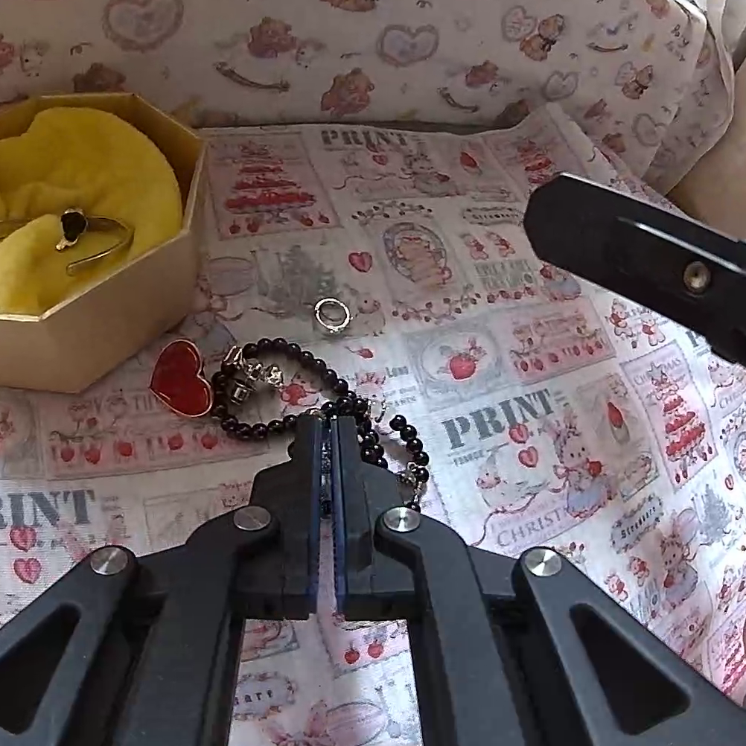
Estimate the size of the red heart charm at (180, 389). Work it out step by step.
True size ≈ 2.5 cm
Edges: (166, 344), (190, 417)
Size in the image = √((190 − 166)² + (417 − 344)²) = 77 px
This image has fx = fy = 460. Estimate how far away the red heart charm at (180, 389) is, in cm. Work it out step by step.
Depth = focal length × true size ÷ size in the image = 460 × 2.5 ÷ 77 = 14.9 cm
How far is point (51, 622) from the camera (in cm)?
4.8
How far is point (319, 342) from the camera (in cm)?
16.8
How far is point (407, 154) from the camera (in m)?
0.245
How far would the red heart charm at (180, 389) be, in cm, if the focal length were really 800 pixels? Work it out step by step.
Depth = focal length × true size ÷ size in the image = 800 × 2.5 ÷ 77 = 26.0 cm
